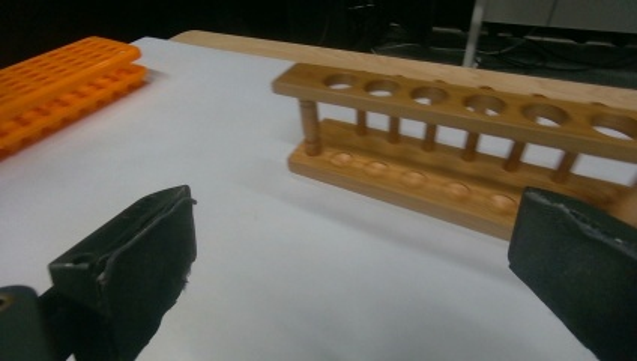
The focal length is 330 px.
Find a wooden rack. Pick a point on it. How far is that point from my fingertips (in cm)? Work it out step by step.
Where the fingertips would meet: at (343, 199), depth: about 11.2 cm
Wooden rack: at (460, 184), depth: about 23.5 cm
Forward = object depth - fingertip depth = 23.5 - 11.2 = 12.3 cm
Right of the fingertips: about 9.4 cm
Down from the fingertips: about -0.4 cm
Distance = sqrt(forward^2 + right^2 + down^2) = sqrt(12.3^2 + 9.4^2 + (-0.4)^2) = 15.5 cm
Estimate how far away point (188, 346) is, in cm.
18.6
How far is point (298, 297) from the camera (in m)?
0.20
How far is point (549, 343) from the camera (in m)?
0.17
